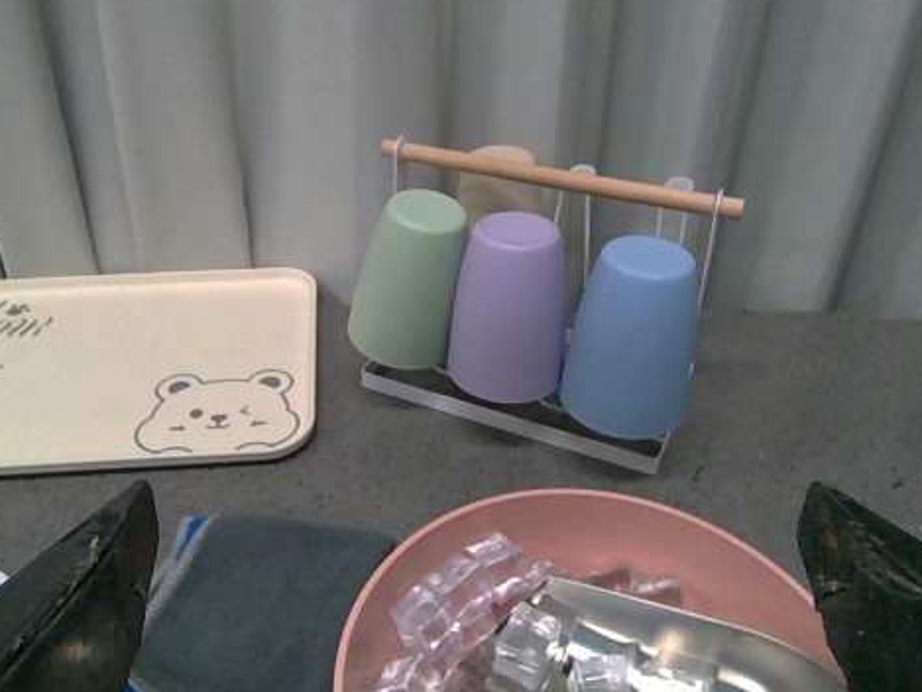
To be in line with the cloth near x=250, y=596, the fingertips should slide 89 mm to the left.
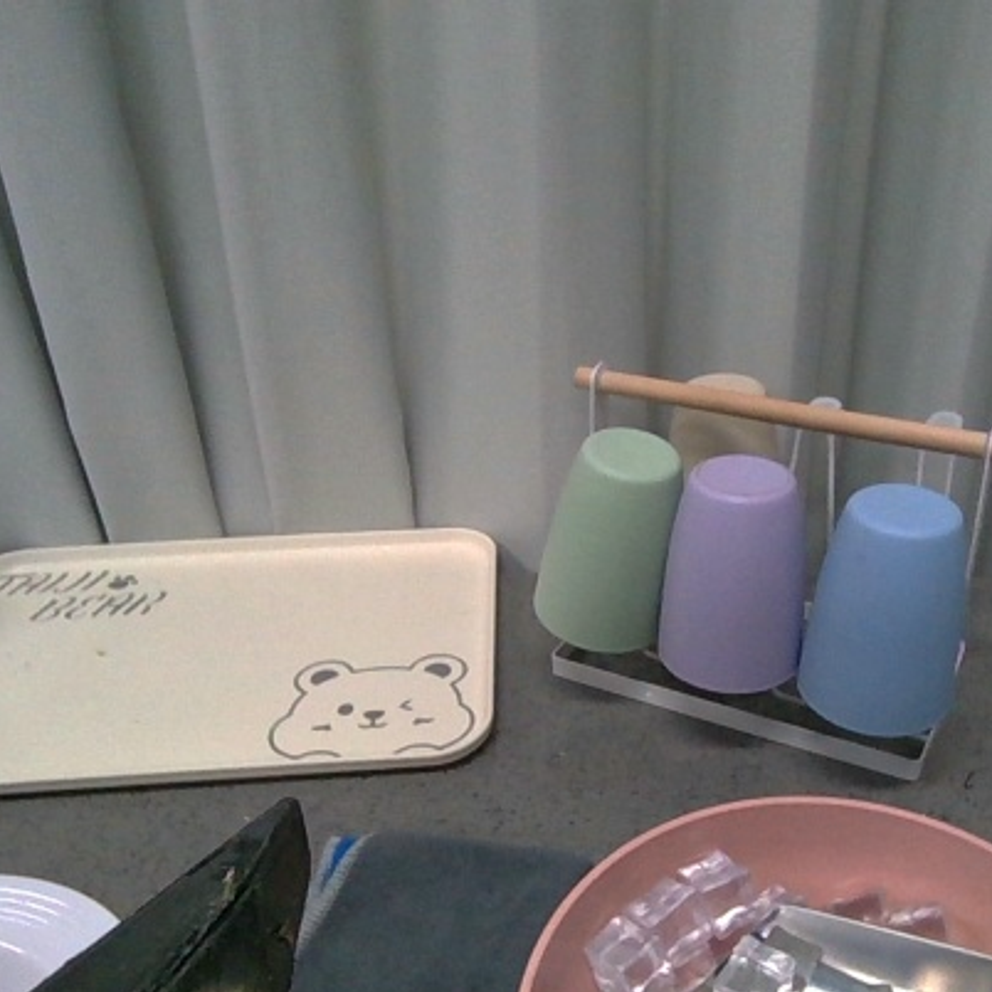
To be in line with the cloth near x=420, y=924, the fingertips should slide 92 mm to the left.
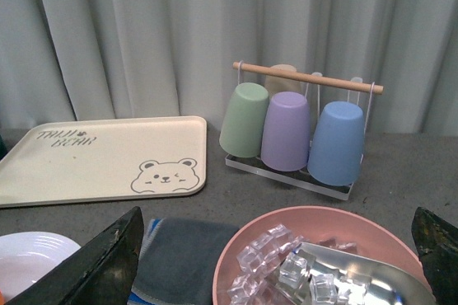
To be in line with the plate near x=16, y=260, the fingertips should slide 298 mm to the left.
